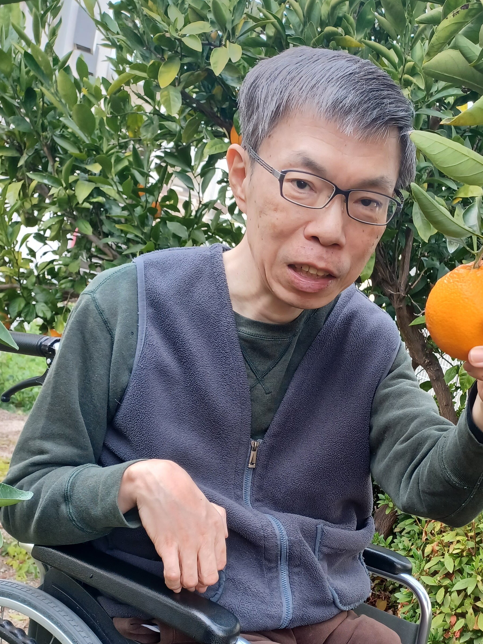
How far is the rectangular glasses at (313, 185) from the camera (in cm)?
81.0
